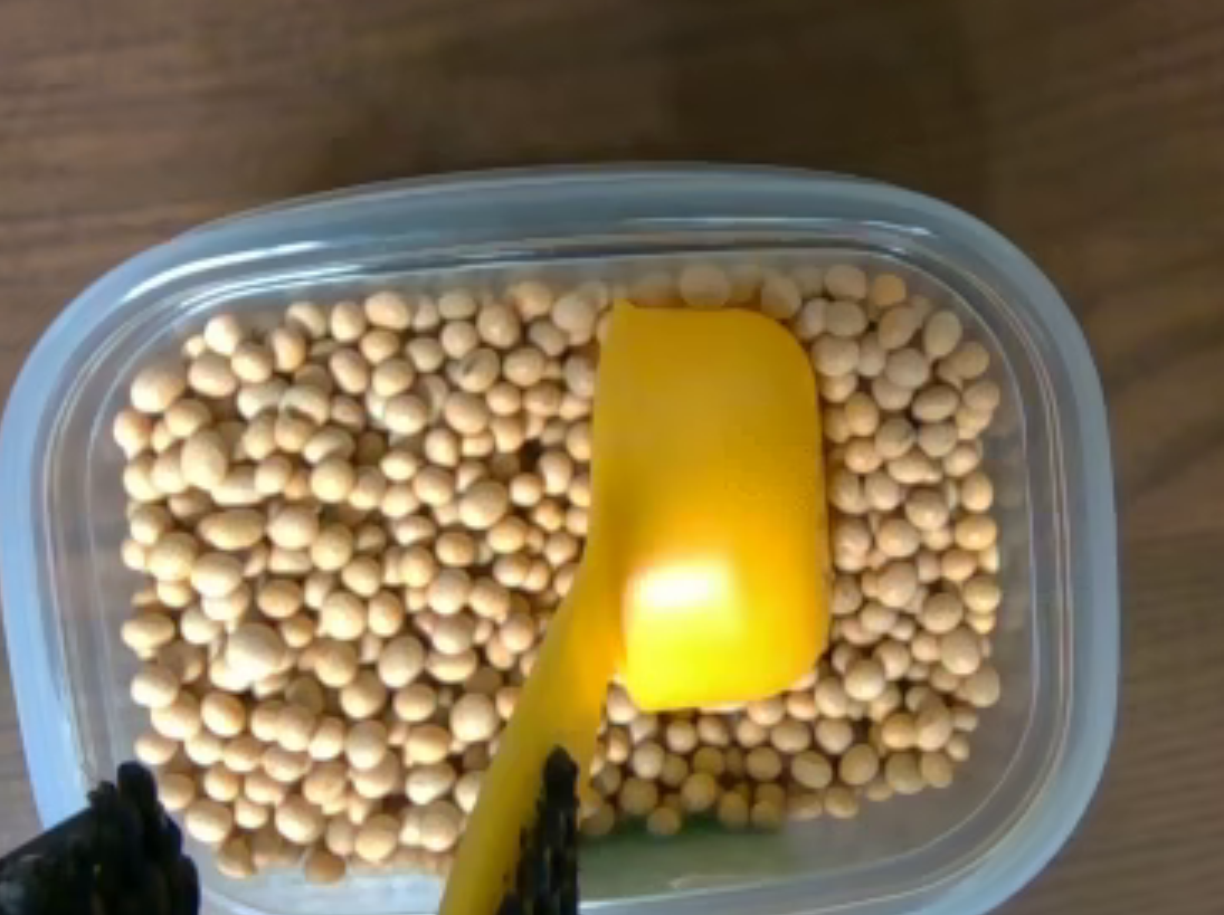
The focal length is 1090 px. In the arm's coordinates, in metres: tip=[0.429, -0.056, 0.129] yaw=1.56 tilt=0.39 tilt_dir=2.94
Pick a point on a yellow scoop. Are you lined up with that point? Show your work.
Yellow scoop: pixel (695, 601)
Going straight down, the gripper lands at: (666, 688)
Gap right in the image ≈ 0.004 m
Gap up in the image ≈ 0.014 m
Image right, in the arm's axes = (cos(yaw), sin(yaw)) = (cos(1.56), sin(1.56)) = (0.011, 1.000)
Image up, in the arm's axes = (-sin(yaw), cos(yaw)) = (-1.000, 0.011)
Move = gap right * image right + gap up * image up = 0.004 * (0.011, 1.000) + 0.014 * (-1.000, 0.011) = (-0.014, 0.004) m
Goal = tip + move = (0.429, -0.056) + (-0.014, 0.004) = (0.415, -0.052) m
Distance to move = sqrt((-0.014)^2 + 0.004^2) = 0.015 m
Lined up (within 0.02 m)? 0.015 < 0.02, so yes
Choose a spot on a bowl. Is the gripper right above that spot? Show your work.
Bowl: pixel (719, 906)
Going straight down, the gripper lands at: (666, 688)
Gap right in the image ≈ 0.008 m
Gap up in the image ≈ -0.037 m
Image right, in the arm's axes = (cos(yaw), sin(yaw)) = (cos(1.56), sin(1.56)) = (0.011, 1.000)
Image up, in the arm's axes = (-sin(yaw), cos(yaw)) = (-1.000, 0.011)
Move = gap right * image right + gap up * image up = 0.008 * (0.011, 1.000) + (-0.037) * (-1.000, 0.011) = (0.037, 0.008) m
Goal = tip + move = (0.429, -0.056) + (0.037, 0.008) = (0.466, -0.048) m
Distance to move = sqrt(0.037^2 + 0.008^2) = 0.038 m
Lined up (within 0.02 m)? 0.038 >= 0.02, so no
